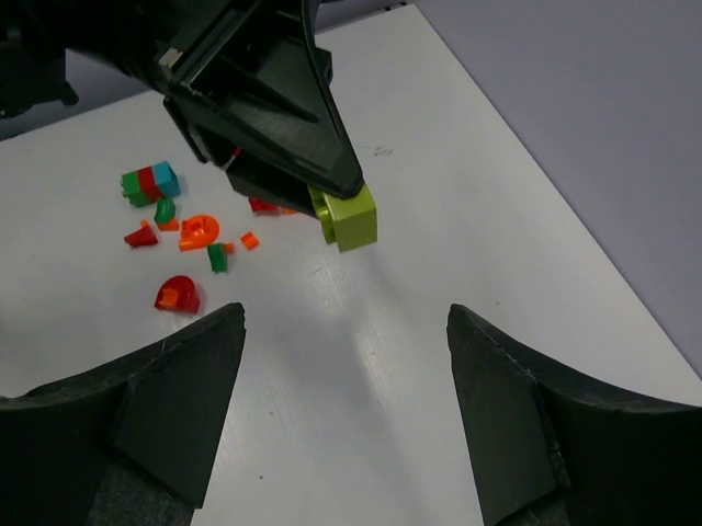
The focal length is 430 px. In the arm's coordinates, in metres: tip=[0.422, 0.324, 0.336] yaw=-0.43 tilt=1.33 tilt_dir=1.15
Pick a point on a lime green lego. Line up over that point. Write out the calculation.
Lime green lego: pixel (349, 219)
Going straight down, the gripper lands at: (361, 415)
Error right in the picture ≈ 0.000 m
Error up in the picture ≈ 0.047 m
Picture right, in the arm's axes = (cos(yaw), sin(yaw)) = (cos(-0.43), sin(-0.43)) = (0.909, -0.417)
Picture up, in the arm's axes = (-sin(yaw), cos(yaw)) = (0.417, 0.909)
Move = error right × picture right + error up × picture up = 0.000 × (0.909, -0.417) + 0.047 × (0.417, 0.909) = (0.020, 0.043) m
Target = tip + move = (0.422, 0.324) + (0.020, 0.043) = (0.442, 0.367) m
Distance to move = √(0.020² + 0.043²) = 0.047 m
Lined up to begin with (within 0.02 m)? 0.047 ≥ 0.02, so no
